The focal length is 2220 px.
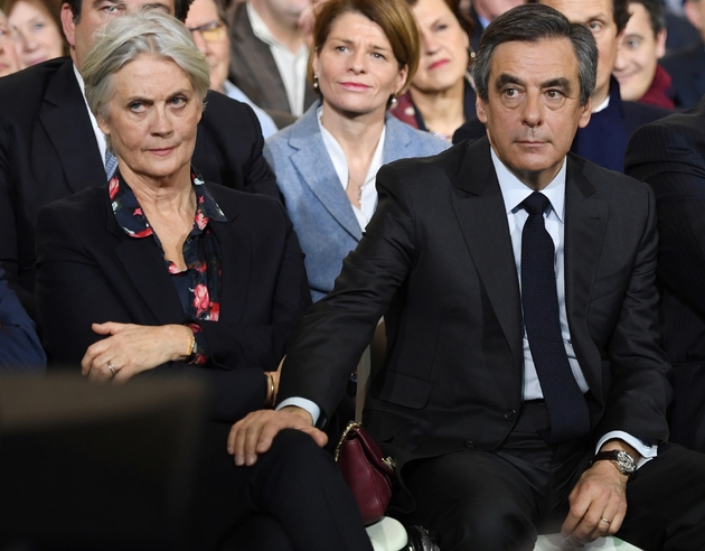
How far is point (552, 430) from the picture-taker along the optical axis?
15.6 feet

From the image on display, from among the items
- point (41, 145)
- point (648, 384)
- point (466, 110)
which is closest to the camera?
point (648, 384)

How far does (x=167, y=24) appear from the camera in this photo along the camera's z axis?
17.0 ft

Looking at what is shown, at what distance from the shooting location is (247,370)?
4.76 m

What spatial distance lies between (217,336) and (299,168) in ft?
7.14

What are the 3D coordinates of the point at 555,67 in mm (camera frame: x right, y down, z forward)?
(459, -469, 5023)

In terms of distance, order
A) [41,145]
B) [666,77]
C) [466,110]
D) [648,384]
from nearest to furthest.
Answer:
1. [648,384]
2. [41,145]
3. [466,110]
4. [666,77]

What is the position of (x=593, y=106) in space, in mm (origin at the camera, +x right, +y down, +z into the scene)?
(797, -556, 7348)

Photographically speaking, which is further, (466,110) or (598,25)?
(466,110)

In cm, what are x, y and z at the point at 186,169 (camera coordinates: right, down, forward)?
(-40, -25, 534)

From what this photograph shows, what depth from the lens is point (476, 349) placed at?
15.9 feet

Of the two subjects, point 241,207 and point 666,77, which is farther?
point 666,77

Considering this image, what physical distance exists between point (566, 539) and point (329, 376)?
1.94ft

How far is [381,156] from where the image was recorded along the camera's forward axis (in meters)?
7.37

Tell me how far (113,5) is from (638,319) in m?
1.97

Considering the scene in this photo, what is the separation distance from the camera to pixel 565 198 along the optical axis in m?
5.08

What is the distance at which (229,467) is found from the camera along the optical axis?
14.1ft

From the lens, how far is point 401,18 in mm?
7328

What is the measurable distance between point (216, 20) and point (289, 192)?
6.10ft

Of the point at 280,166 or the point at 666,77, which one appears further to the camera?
the point at 666,77

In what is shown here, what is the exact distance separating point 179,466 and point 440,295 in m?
2.72

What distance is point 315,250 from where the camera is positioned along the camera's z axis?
6.73 m

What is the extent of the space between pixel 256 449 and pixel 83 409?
2179 mm
